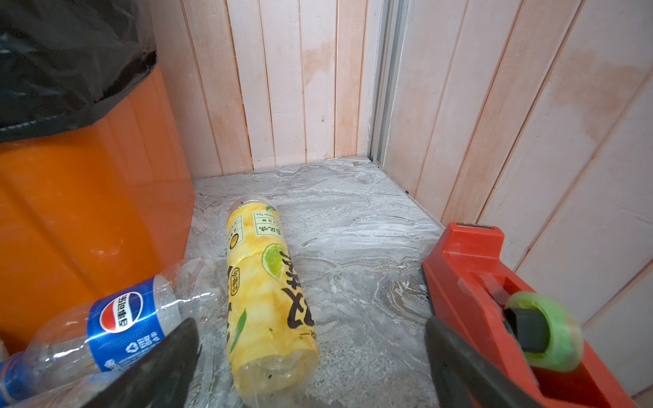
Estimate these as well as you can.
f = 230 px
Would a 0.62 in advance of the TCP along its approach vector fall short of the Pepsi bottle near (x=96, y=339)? yep
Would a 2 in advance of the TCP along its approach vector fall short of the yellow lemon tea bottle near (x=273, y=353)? nope
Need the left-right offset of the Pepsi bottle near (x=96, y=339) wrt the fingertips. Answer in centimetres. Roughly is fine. left by 14
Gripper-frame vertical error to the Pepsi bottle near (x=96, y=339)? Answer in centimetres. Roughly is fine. down by 6
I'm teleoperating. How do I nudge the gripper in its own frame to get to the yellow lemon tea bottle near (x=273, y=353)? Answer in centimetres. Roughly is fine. left by 2, down by 5, forward by 2
